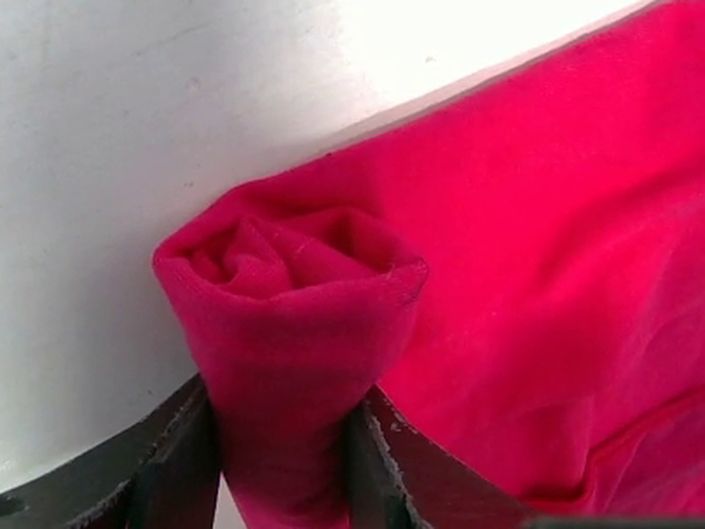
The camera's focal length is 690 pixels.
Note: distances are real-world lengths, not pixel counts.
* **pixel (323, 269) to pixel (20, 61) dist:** 6.4 centimetres
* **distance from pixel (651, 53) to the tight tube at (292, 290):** 10.4 centimetres
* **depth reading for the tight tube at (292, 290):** 13.1 centimetres
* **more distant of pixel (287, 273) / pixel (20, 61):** pixel (287, 273)
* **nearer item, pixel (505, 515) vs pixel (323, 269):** pixel (505, 515)
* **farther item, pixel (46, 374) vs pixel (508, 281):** pixel (508, 281)
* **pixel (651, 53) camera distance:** 16.6 centimetres
